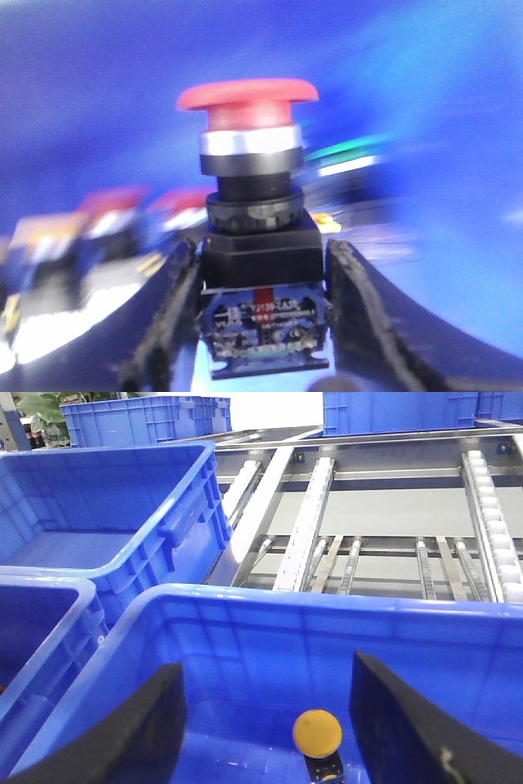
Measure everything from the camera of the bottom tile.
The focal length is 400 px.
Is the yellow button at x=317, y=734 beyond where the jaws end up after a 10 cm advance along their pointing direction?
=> yes
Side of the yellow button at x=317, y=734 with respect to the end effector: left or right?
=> The yellow button at x=317, y=734? right.
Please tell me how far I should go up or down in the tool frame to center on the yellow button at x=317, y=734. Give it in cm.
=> 16 cm down in the wrist view.
